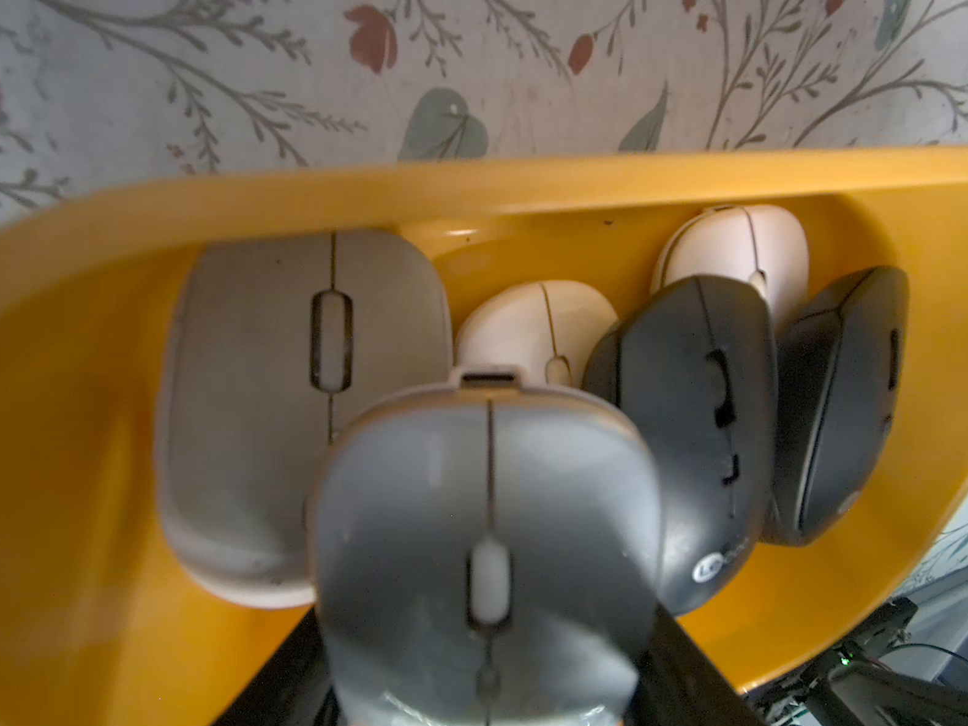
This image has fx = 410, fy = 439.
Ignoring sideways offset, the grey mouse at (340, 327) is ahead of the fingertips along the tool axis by 14 millimetres.
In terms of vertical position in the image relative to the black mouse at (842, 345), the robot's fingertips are further down.
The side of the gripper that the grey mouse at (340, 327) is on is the left.
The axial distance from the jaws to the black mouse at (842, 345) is 36 millimetres.
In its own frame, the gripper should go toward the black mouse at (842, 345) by 96 millimetres to the right and 44 millimetres up.
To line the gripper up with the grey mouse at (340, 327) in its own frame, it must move 58 millimetres up.
